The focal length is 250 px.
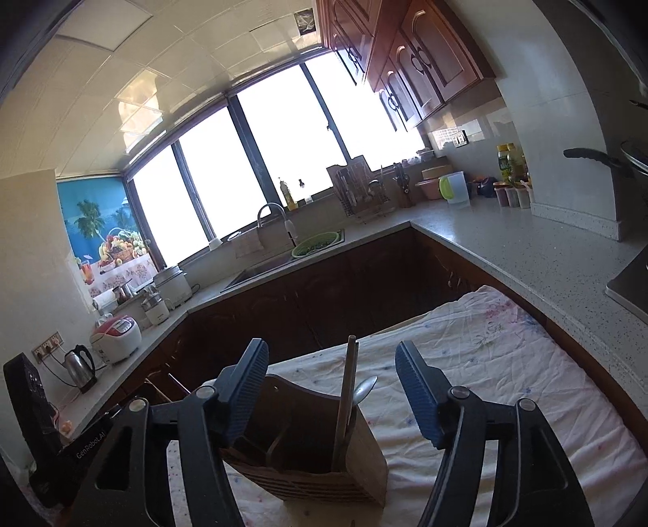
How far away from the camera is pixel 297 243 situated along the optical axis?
163.8cm

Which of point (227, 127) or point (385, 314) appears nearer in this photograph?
point (385, 314)

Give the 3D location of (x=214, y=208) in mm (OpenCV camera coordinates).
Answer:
(-982, -593, 1931)

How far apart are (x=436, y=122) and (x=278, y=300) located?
4.579 ft

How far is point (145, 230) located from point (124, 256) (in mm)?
418

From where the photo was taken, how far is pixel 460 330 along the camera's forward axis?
41.1 cm

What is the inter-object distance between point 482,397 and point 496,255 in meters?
0.359

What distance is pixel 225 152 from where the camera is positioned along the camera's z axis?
5.799 feet

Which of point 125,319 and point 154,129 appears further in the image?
point 154,129

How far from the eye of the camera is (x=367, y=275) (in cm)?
126.9

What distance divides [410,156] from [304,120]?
86.9 centimetres

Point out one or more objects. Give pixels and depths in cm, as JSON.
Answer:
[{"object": "chopstick", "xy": [348, 397], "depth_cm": 15.9}, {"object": "spoon", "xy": [364, 387], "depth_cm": 19.2}, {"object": "fork", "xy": [271, 450], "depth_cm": 18.0}]

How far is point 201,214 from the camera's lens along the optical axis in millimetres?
1927

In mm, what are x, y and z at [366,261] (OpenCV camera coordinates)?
(189, -82, 1245)

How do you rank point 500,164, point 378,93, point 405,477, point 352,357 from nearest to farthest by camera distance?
point 352,357
point 405,477
point 500,164
point 378,93

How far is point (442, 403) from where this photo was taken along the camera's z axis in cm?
6.8

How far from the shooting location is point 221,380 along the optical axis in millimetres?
85

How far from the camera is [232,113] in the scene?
1635 mm
